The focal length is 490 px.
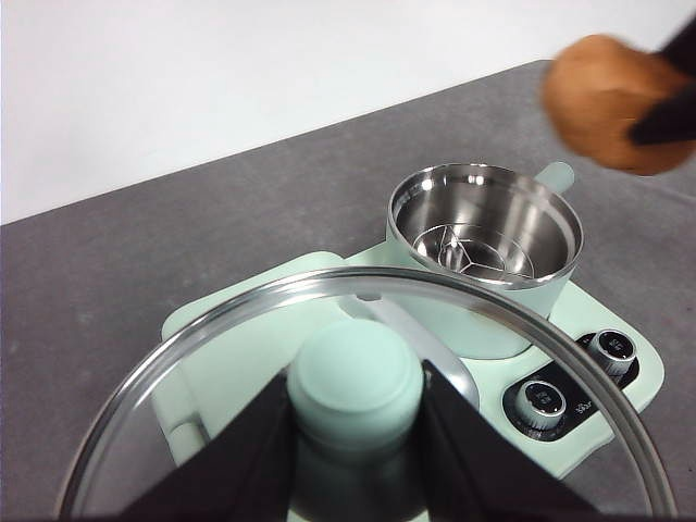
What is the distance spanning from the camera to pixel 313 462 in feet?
0.354

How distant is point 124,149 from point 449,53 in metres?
0.546

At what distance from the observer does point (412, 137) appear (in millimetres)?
769

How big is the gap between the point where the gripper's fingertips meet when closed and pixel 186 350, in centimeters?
7.5

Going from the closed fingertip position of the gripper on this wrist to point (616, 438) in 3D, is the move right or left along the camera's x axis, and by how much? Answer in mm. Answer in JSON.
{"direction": "right", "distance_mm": 73}

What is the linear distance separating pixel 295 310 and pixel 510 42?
0.766 metres

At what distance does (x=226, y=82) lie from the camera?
64.7 cm

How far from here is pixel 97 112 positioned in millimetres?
577

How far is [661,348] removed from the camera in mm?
493

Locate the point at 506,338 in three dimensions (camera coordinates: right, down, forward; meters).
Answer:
(0.119, 0.061, 0.392)

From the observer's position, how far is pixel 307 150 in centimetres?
73.0

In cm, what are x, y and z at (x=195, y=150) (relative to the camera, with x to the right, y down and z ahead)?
(-22.1, -15.3, 68.1)

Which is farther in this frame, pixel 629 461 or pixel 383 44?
pixel 383 44

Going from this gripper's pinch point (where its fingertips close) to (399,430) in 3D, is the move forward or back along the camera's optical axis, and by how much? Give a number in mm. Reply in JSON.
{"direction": "back", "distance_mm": 21}

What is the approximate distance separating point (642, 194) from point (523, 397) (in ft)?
1.515

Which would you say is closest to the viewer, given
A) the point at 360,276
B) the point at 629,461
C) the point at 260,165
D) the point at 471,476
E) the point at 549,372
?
the point at 471,476

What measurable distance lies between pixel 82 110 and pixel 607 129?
1.843 ft

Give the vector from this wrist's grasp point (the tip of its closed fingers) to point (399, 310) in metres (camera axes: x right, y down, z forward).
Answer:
(0.031, 0.006, 0.239)

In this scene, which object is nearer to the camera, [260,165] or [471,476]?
[471,476]

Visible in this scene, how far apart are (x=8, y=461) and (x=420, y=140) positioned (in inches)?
24.80

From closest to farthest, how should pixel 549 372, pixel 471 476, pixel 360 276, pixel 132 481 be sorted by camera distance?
1. pixel 471 476
2. pixel 360 276
3. pixel 132 481
4. pixel 549 372

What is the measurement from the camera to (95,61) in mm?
544

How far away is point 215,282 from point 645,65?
43.8 centimetres

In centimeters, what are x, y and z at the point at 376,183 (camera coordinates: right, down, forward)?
(2.8, -10.8, 67.8)

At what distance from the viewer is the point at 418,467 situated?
10.1 centimetres

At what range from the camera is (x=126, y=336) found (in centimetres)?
47.9
